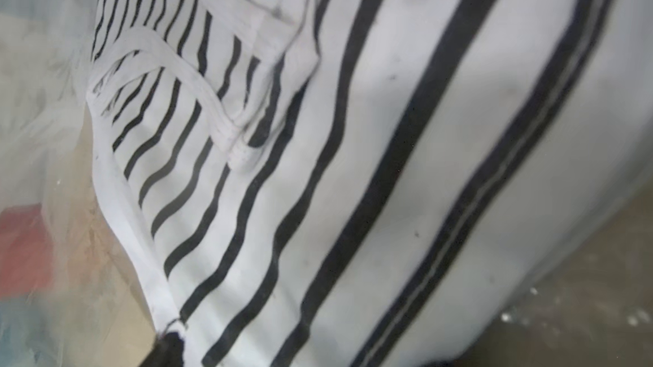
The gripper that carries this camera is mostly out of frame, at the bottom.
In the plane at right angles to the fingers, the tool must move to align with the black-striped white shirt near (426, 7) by 1.0 in to the right and 3.0 in up.
